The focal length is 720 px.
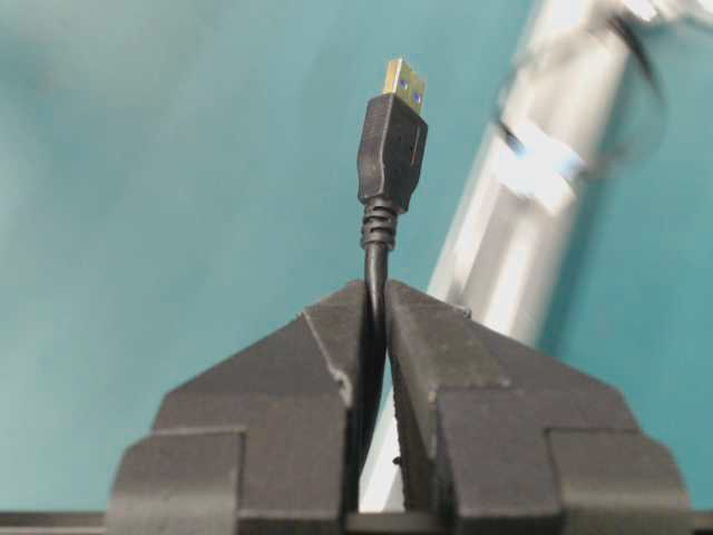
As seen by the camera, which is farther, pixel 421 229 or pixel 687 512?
pixel 421 229

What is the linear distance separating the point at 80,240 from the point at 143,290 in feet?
0.086

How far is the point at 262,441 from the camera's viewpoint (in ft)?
0.234

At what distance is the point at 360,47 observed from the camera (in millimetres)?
273

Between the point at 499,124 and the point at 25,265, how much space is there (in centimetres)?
15.4

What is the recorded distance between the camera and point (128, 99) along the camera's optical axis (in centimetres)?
25.1

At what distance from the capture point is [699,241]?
0.267 metres

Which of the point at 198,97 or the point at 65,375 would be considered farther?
the point at 198,97

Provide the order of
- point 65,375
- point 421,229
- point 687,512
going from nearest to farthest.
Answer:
1. point 687,512
2. point 65,375
3. point 421,229

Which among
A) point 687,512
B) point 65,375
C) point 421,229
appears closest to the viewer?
point 687,512

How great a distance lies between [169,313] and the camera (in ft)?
0.748

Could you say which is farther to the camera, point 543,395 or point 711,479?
point 711,479

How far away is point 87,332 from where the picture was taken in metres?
0.222

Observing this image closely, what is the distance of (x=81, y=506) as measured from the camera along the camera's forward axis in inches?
8.10

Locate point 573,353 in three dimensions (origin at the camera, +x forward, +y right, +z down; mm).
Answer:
(245, 75, 26)

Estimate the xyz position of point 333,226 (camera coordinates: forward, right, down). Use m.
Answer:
(0.246, -0.006, -0.017)

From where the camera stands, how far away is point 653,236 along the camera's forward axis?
264mm

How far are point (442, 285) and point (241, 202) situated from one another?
0.240ft

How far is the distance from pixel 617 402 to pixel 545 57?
0.202 meters

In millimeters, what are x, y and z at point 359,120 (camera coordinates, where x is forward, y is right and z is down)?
(262, 3, -57)

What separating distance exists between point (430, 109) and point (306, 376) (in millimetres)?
200

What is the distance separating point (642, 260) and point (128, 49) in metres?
0.199

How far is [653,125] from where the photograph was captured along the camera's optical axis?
28.1 centimetres
